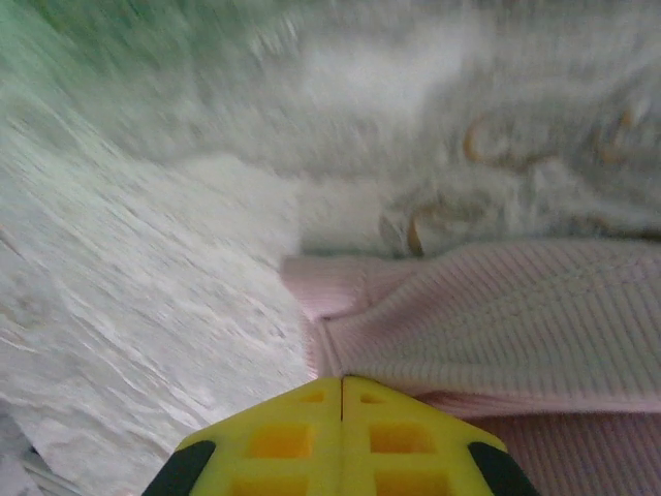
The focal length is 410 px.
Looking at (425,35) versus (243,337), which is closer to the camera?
(425,35)

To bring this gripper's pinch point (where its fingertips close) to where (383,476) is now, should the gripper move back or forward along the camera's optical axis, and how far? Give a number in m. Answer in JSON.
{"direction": "back", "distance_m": 0.036}

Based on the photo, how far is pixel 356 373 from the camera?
0.090 meters

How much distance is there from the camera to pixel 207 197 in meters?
0.117

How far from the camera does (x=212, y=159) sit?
109mm

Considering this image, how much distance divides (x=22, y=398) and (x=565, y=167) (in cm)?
34.7

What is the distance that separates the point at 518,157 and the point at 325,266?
5.3 cm

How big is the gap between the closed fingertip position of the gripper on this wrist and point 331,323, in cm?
2.0

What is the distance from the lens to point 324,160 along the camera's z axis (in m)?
0.096

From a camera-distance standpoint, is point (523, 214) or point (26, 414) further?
point (26, 414)

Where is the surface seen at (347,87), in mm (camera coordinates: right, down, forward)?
(3, -34, 86)

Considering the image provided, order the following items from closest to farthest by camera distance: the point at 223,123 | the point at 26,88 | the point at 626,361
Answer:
the point at 626,361
the point at 223,123
the point at 26,88

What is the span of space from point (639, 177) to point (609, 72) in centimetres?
2.0

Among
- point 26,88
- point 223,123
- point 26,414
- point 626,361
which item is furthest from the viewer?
point 26,414

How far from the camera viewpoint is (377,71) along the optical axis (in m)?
0.082

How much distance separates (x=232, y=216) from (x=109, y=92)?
0.156ft

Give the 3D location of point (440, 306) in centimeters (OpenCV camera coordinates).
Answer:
(2.4, 1.3, 9.1)

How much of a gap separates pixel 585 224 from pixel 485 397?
4.0 centimetres

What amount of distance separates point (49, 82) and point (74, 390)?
184 millimetres

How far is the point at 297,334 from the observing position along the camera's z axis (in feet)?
0.430

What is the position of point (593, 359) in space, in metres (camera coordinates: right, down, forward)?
(0.046, 0.020, 0.072)

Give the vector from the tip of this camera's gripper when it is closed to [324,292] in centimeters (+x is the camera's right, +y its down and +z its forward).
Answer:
(-0.4, -2.3, 1.4)

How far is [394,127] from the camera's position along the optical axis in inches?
3.40

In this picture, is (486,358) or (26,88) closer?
(486,358)

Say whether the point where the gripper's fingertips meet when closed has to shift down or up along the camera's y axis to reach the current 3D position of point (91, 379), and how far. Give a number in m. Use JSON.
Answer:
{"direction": "down", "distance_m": 0.035}

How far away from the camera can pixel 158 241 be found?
0.135 m

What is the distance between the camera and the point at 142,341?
0.173 meters
